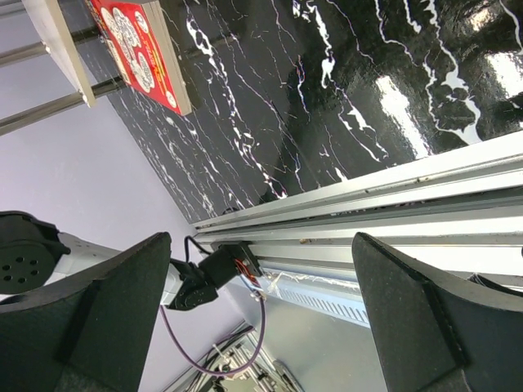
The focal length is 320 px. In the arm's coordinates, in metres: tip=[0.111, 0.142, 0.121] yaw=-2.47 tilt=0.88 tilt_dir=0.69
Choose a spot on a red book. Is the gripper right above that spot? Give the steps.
Red book: at (133, 28)
Going straight down, the gripper lands at: (402, 138)
Gap right in the picture ≈ -0.339 m
Gap up in the picture ≈ -0.032 m, after correcting for the viewing angle (in raw pixels, the point is above the landing spot)
Picture right, in the arm's axes = (cos(yaw), sin(yaw)) = (cos(-2.47), sin(-2.47)) = (-0.783, -0.622)
Picture up, in the arm's axes = (-sin(yaw), cos(yaw)) = (0.622, -0.783)
Move = gap right × picture right + gap up × picture up = -0.339 × (-0.783, -0.622) + (-0.032) × (0.622, -0.783) = (0.246, 0.236) m
New position = tip + move = (0.111, 0.142) + (0.246, 0.236) = (0.357, 0.378) m
Length of the move = √(0.246² + 0.236²) = 0.341 m
Lined up (within 0.02 m)? 0.341 ≥ 0.02, so no
